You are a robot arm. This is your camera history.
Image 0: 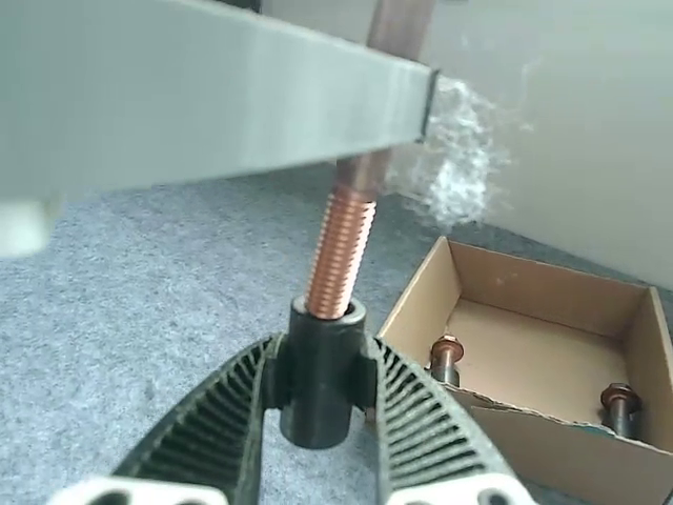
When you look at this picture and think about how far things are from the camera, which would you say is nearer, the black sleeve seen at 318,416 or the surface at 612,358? The black sleeve seen at 318,416
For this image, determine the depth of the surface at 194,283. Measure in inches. 15.8in
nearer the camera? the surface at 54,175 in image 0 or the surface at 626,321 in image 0 The surface at 54,175 in image 0
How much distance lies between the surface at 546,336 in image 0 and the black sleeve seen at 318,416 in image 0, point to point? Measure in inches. 11.3in
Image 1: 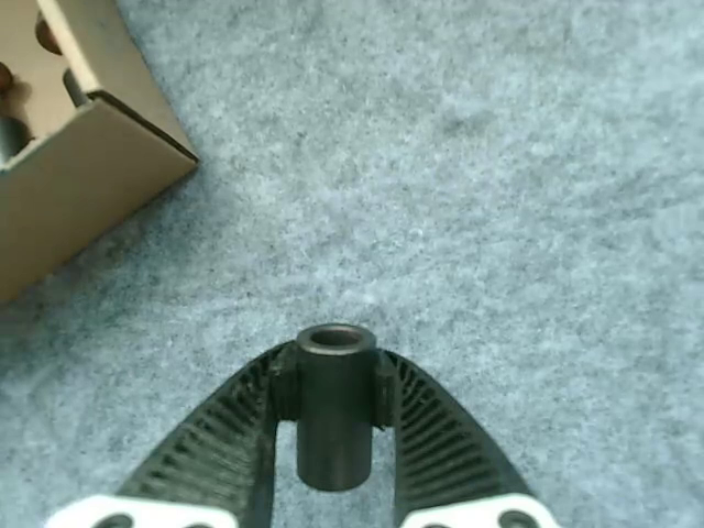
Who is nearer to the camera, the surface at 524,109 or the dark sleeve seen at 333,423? The dark sleeve seen at 333,423
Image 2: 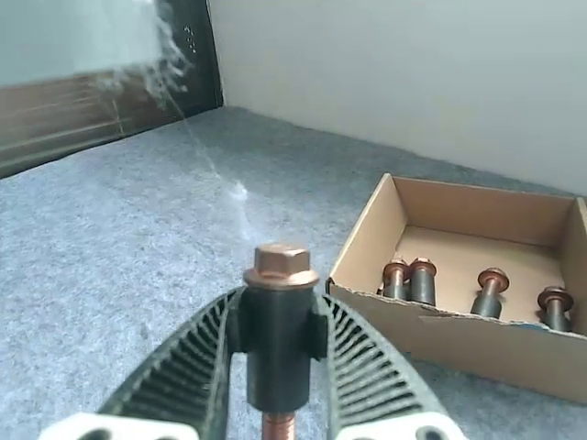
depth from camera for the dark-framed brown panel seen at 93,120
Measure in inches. 25.6in
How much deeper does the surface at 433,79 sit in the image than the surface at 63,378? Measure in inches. 8.3in
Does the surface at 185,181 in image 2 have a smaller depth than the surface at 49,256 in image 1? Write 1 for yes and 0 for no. 0
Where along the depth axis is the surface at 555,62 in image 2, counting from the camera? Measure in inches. 15.3in
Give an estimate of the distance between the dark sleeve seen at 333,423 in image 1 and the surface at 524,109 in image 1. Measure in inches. 4.3in
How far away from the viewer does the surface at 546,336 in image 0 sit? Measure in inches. 13.9in
